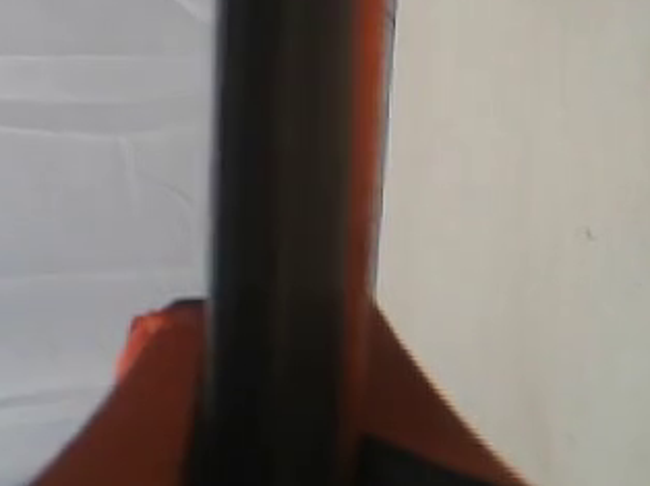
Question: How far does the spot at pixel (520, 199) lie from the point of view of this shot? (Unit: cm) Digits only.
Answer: 53.3

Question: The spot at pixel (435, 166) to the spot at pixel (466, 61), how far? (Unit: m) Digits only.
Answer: 0.070

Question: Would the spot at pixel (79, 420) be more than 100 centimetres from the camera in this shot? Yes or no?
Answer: No

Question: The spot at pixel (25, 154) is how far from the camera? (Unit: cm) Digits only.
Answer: 66.1

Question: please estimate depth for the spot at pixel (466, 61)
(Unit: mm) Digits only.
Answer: 585

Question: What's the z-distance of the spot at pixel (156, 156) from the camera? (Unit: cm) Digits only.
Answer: 69.4

